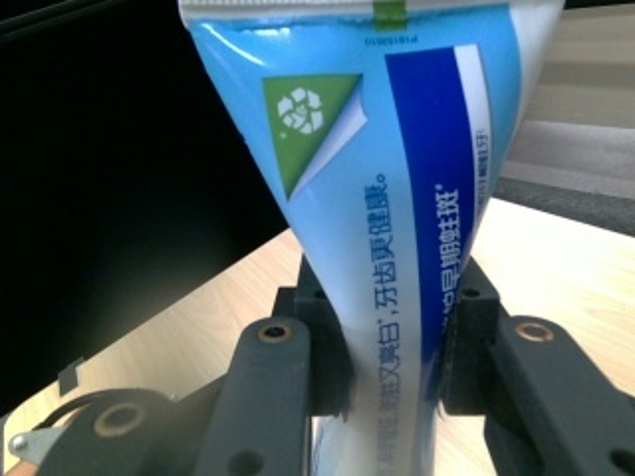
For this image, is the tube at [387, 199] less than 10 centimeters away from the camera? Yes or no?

Yes

